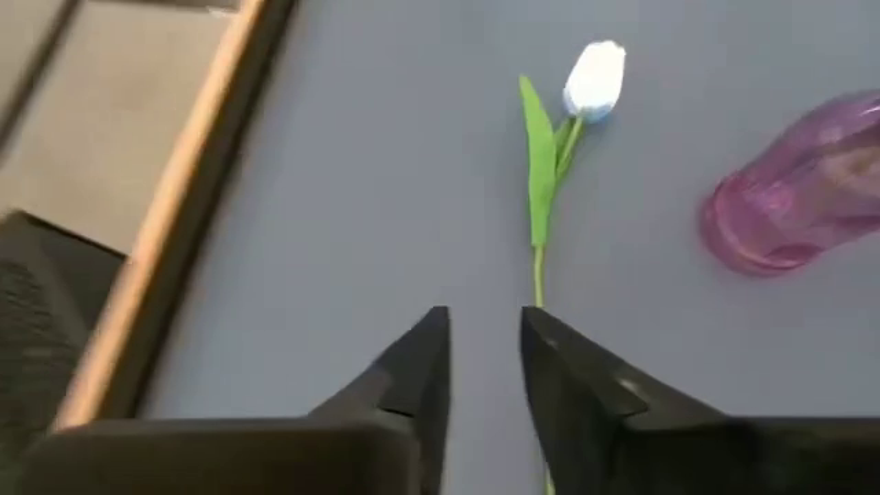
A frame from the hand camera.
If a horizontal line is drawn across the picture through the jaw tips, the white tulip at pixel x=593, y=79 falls above it.
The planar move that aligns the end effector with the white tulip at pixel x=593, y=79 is 0.09 metres right and 0.06 metres up.
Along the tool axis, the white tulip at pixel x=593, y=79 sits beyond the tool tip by 0.23 metres.
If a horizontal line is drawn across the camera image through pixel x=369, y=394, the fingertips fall above it.
